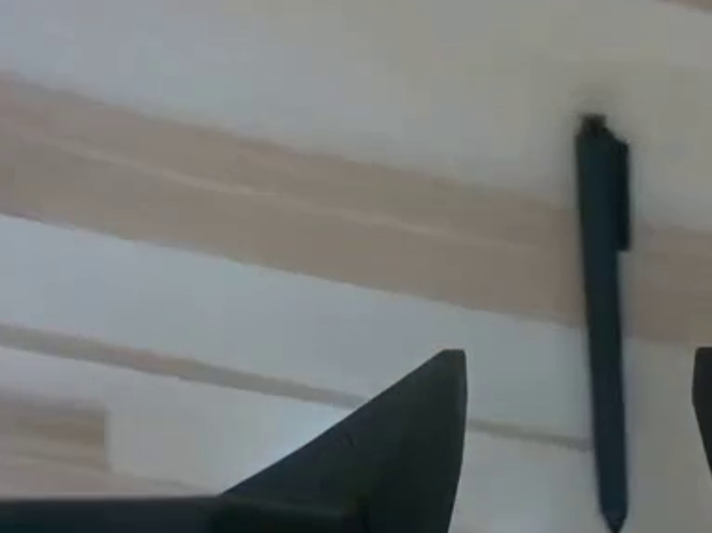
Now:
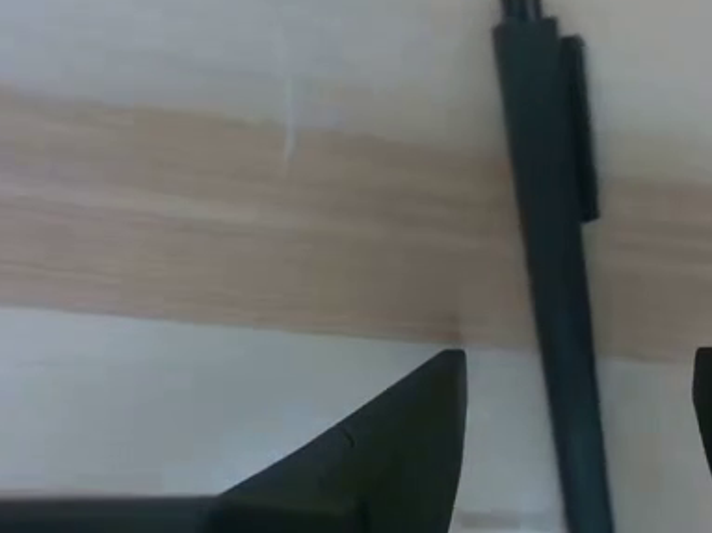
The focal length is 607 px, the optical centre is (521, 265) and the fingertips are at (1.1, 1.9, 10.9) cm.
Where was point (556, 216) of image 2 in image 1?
[602, 247]
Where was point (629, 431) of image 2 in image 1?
[644, 389]
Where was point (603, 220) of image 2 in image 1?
[634, 250]
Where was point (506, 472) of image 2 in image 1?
[553, 407]
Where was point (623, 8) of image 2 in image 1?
[662, 126]
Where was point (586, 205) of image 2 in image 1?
[622, 241]
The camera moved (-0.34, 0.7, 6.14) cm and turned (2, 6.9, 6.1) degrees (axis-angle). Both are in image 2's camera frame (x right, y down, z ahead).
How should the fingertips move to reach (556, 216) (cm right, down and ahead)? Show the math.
Same point in image 1: (602, 247)
Lens distortion: small
Without the rotation = (602, 247) rotated by (-2, -6.9, -6.1) degrees = (527, 264)
Disparity in y = 264 - 216 = 48 px
Pixels from centre = 264 - 265 = -1 px
Depth = (focal length * move down - pixels from centre * move ahead) / disparity = (607 * 0.7 - (-1) * 6.14) / 48 = (424.9 - (-6.14)) / 48 = 431.04 / 48 = 9.0 cm
Right of the camera = (x - centre x) * depth / focal length = (556 - 521) * 9.0 / 607 = 0.5 cm
Down from the camera = (y - centre y) * depth / focal length = (216 - 265) * 9.0 / 607 = -0.7 cm
From the fingertips = (right, down, depth) - fingertips = (0.5, -0.7, 9.0) - (1.1, 1.9, 10.9) = (-0.6, -2.6, -1.9) cm
Would closing now pinch that exact spot? no
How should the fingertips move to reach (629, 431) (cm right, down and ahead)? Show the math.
Same point in image 1: (644, 389)
Lens distortion: small
Without the rotation = (644, 389) rotated by (-2, -6.9, -6.1) degrees = (583, 399)
Disparity in x = 583 - 629 = -46 px
Pixels from centre = 583 - 521 = 62 px
Depth = (focal length * move right - pixels from centre * move ahead) / disparity = (607 * (-0.34) - 62 * 6.14) / (-46) = (-206.38 - 380.68) / (-46) = -587.06 / (-46) = 12.8 cm
Right of the camera = (x - centre x) * depth / focal length = (629 - 521) * 12.8 / 607 = 2.3 cm
Down from the camera = (y - centre y) * depth / focal length = (431 - 265) * 12.8 / 607 = 3.5 cm
From the fingertips = (right, down, depth) - fingertips = (2.3, 3.5, 12.8) - (1.1, 1.9, 10.9) = (1.2, 1.6, 1.9) cm
Would closing now pinch that exact spot? no
